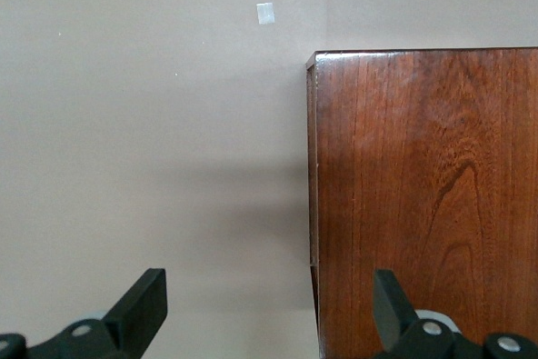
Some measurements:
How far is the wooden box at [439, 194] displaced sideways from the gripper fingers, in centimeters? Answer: right: 16.4 cm
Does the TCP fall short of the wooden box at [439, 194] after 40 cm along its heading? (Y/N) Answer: N
